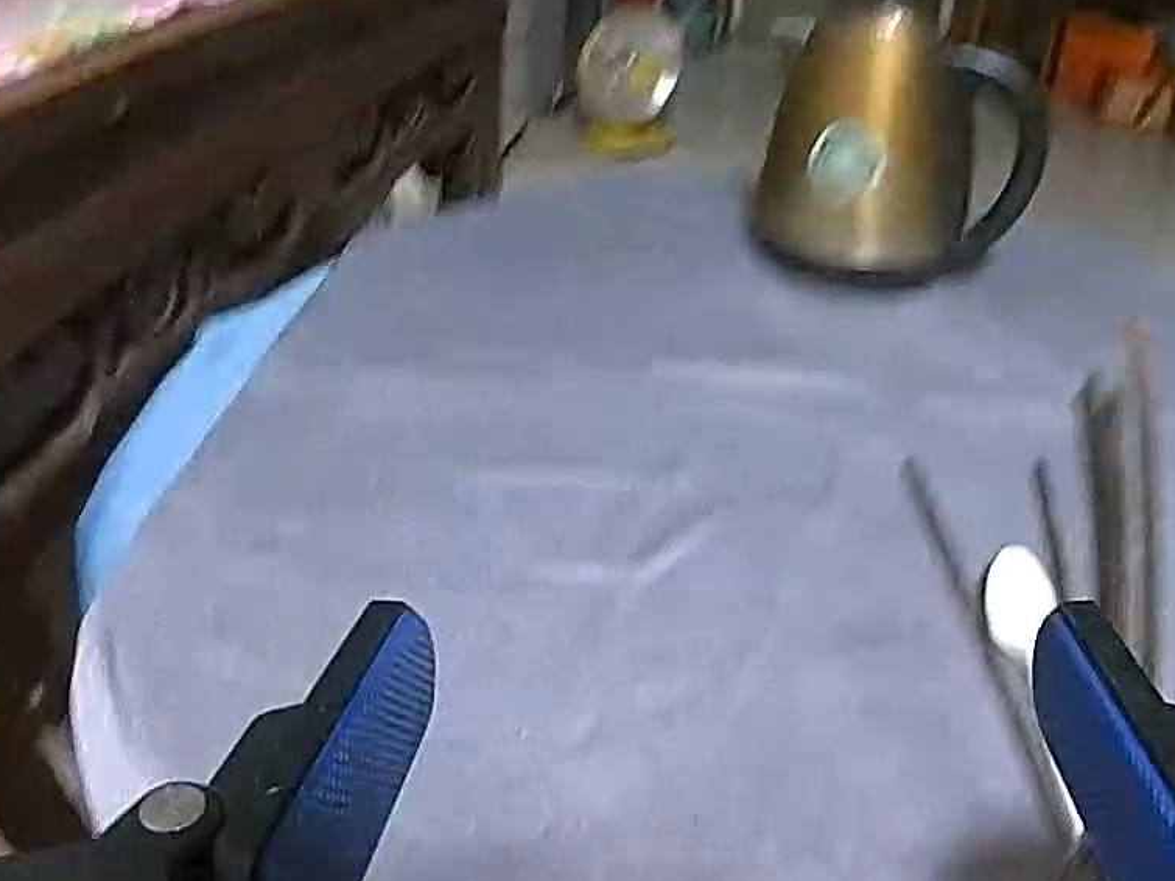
Query: Which thirds line would the brass-coloured kettle have to cross the centre of the frame to reach: left or right?
Result: left
Query: Measuring x from the photo's centre, increasing to the right, is the brass-coloured kettle's horizontal error positive or negative?
Result: positive
